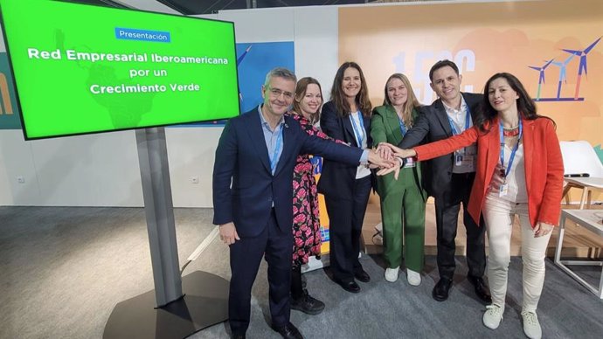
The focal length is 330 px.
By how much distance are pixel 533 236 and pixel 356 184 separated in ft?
3.75

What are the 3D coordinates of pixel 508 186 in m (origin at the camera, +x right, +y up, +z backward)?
(1.27, -0.10, -2.05)

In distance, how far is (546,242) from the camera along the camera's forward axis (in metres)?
2.00

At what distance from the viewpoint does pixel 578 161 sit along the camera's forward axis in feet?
12.2

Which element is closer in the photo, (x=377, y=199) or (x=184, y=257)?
(x=184, y=257)

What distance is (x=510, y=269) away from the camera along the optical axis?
9.61 ft

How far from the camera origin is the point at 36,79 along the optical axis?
162cm

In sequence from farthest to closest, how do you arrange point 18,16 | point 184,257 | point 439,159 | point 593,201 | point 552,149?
point 593,201, point 184,257, point 439,159, point 552,149, point 18,16

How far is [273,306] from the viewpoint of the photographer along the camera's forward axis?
216 cm

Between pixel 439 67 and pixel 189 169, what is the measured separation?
3.55 m

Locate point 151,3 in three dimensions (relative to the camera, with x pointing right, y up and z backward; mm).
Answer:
(-1988, 2197, -4410)

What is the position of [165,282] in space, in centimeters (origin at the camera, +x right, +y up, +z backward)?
(-101, -85, -248)

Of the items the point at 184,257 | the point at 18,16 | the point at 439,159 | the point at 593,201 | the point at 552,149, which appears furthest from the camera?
the point at 593,201

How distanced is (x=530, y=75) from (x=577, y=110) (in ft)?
2.36

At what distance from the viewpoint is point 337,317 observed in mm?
2391

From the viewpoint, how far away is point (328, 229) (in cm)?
315

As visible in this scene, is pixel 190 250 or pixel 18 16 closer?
pixel 18 16

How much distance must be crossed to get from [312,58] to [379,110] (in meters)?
1.94

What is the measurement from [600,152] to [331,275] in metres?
3.77

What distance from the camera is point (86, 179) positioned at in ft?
15.9

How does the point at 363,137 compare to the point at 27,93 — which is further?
the point at 363,137

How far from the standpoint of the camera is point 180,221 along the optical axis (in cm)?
434

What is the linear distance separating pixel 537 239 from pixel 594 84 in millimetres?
3152
